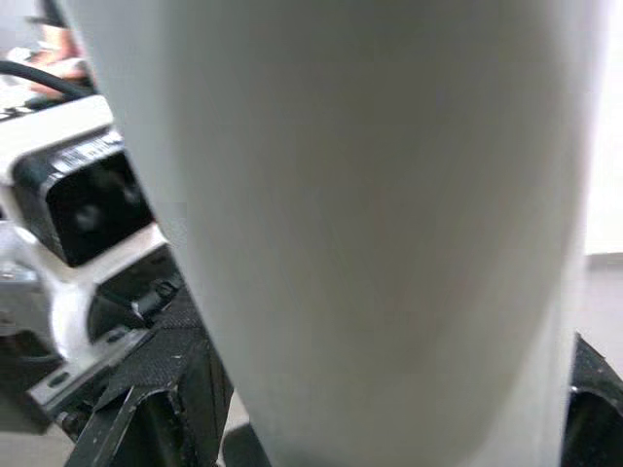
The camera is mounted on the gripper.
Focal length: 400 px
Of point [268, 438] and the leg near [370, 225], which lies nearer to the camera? The leg near [370, 225]
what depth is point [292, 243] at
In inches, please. 1.9 in
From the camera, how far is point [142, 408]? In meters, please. 0.061 m
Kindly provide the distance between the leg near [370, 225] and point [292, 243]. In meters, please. 0.009 m
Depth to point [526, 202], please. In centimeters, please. 4.8 cm
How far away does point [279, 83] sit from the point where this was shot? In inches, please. 1.6 in
